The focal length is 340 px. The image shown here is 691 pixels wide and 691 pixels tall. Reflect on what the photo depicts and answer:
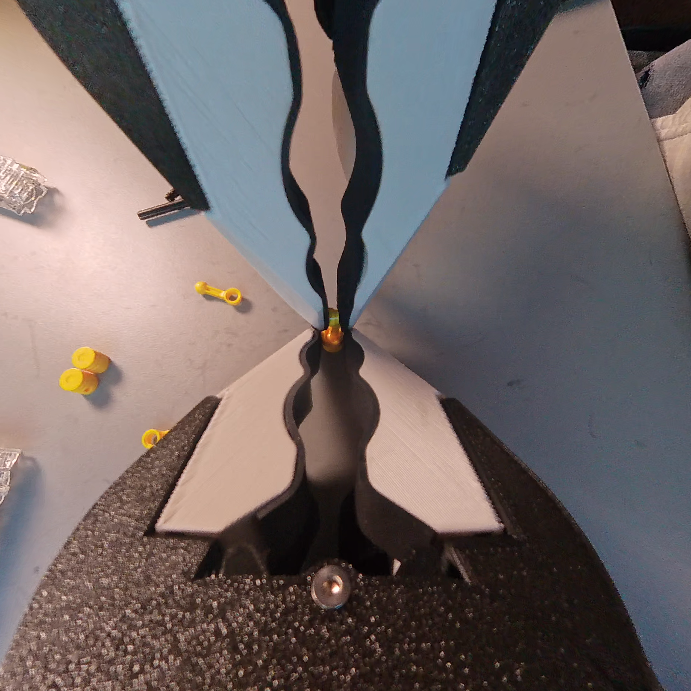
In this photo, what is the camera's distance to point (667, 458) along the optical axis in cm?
13.6

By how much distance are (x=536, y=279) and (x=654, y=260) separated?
5.5 centimetres

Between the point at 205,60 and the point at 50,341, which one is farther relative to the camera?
the point at 50,341

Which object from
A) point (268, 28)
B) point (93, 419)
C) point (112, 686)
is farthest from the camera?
point (93, 419)

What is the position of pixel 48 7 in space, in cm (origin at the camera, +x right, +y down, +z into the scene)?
(-4.4, -4.9, 5.3)

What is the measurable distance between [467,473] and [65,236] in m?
0.213

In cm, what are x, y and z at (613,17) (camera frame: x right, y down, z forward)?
(15.4, -18.8, 21.7)

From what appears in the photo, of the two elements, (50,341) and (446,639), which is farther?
(50,341)

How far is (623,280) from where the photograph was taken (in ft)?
0.531

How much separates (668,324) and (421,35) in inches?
6.34

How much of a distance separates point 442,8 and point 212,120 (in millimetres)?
45

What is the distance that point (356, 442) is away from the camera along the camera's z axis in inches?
5.50

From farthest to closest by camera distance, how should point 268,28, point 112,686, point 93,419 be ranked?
point 93,419, point 268,28, point 112,686

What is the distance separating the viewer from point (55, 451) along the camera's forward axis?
0.139 m

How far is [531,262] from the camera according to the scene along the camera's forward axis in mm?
166

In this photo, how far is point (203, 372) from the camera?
0.494 feet

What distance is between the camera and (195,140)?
7.1 cm

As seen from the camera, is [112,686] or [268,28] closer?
[112,686]

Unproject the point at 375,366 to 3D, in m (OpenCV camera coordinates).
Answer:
(0.009, 0.007, 0.110)

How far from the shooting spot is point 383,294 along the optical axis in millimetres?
162

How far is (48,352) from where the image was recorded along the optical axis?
0.154 m

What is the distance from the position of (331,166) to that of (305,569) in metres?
0.188

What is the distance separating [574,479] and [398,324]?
9.3 cm
